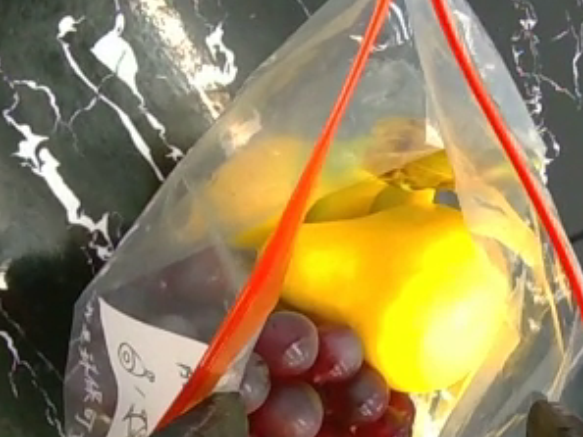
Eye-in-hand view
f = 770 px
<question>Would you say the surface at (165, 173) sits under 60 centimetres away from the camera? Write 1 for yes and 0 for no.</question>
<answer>1</answer>
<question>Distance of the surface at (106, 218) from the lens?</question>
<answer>About 0.306 metres.</answer>
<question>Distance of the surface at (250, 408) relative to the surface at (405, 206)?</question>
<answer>0.093 metres</answer>
